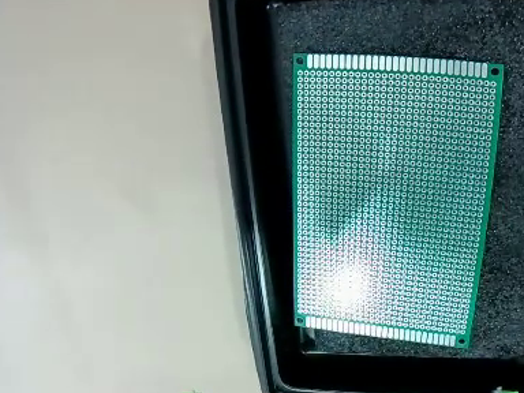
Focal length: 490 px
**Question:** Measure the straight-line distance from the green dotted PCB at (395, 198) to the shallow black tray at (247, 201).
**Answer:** That's roughly 5.9 cm.

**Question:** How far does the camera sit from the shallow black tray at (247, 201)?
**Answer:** It's roughly 19.3 cm from the lens.

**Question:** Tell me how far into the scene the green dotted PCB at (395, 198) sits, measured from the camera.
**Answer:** Roughly 19.6 cm.

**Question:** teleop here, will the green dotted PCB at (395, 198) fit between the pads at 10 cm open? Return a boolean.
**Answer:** True

